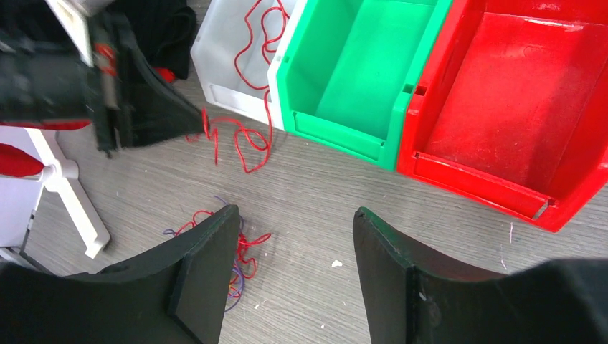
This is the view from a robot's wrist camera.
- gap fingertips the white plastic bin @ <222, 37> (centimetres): 28
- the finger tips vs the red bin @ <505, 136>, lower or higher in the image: lower
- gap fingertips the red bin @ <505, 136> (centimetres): 21
